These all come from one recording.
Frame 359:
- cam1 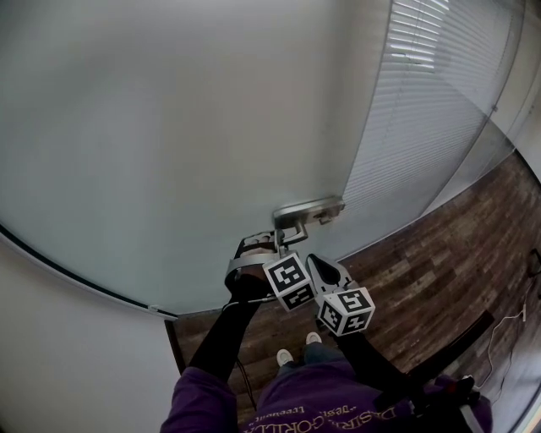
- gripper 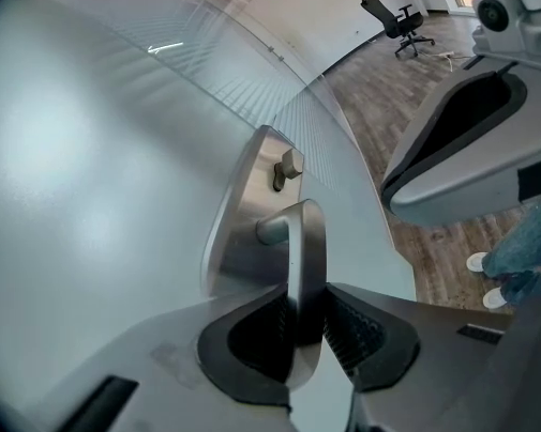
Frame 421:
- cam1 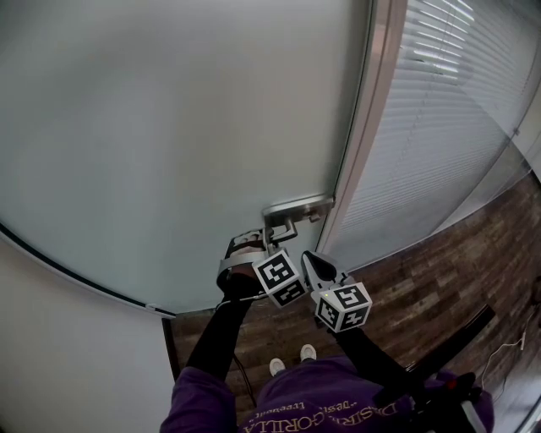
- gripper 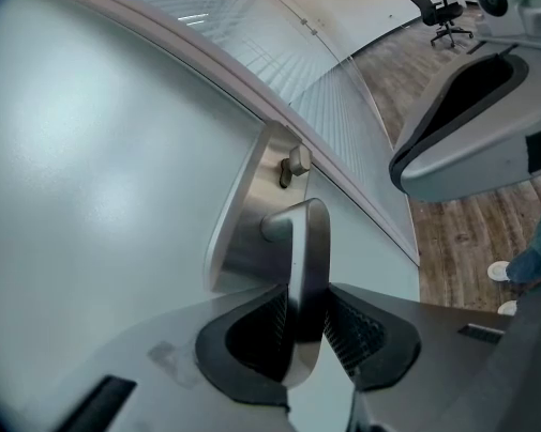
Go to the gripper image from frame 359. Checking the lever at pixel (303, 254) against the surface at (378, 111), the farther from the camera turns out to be the surface at (378, 111).
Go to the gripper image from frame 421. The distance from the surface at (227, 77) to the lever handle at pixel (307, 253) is 8.5 inches.
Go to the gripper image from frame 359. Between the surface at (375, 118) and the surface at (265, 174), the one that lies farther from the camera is the surface at (375, 118).
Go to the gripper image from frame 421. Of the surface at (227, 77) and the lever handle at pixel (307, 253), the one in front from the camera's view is the lever handle at pixel (307, 253).
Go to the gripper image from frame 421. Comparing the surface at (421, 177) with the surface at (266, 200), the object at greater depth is the surface at (266, 200).
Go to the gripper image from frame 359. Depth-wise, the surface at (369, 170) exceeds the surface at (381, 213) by 10.8 inches.
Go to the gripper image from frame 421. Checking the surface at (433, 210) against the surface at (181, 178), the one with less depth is the surface at (181, 178).
